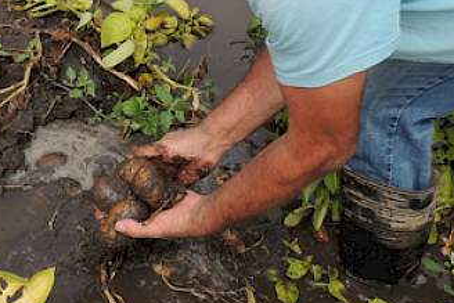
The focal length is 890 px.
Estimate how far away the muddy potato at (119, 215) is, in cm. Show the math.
Endpoints: (95, 213), (150, 213)
True span ≈ 16.6 cm
Span in the image = 150 − 95 = 55 px
Depth = focal length × true span ÷ span in the image = 890 × 16.6 ÷ 55 = 268.6 cm
